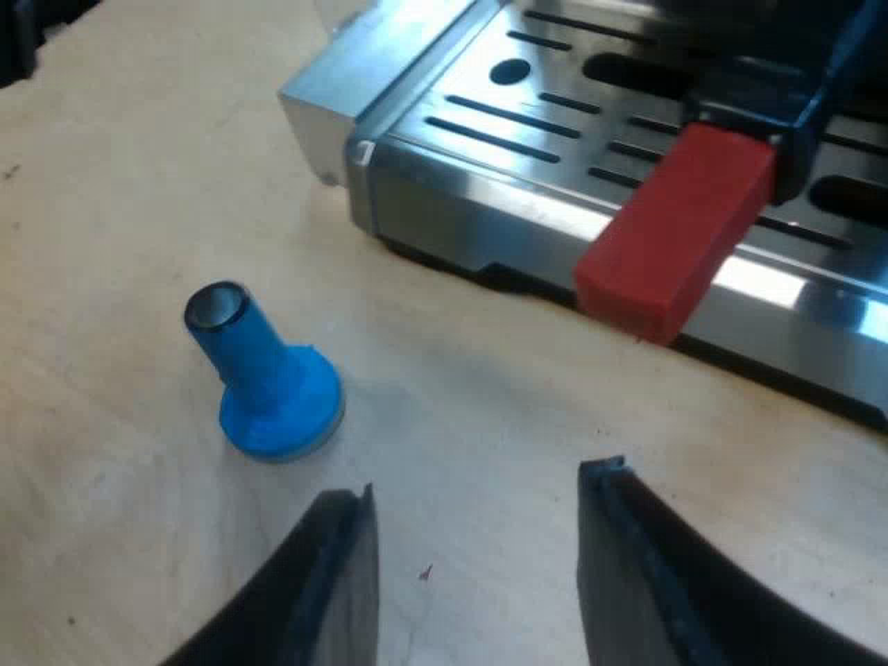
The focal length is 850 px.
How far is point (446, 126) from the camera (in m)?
0.358
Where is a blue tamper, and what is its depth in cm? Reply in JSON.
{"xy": [271, 382], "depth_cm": 32.2}
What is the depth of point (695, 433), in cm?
31.0
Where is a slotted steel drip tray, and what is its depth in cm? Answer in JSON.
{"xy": [554, 124], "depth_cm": 34.3}
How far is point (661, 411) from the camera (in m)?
0.319
